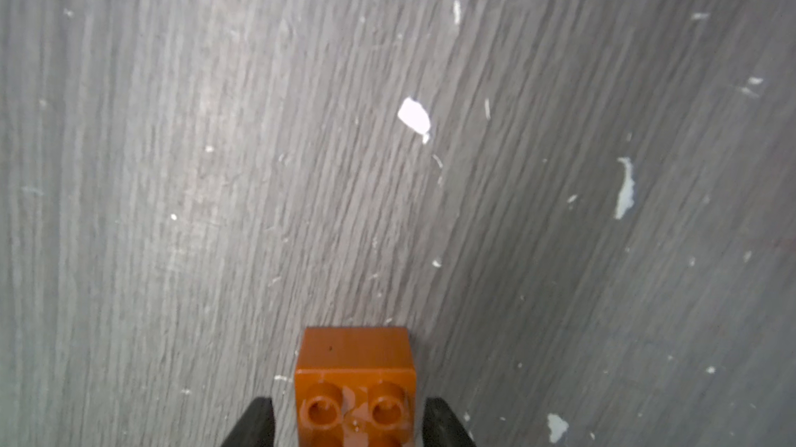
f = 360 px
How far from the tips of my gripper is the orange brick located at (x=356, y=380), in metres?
Around 0.014 metres.
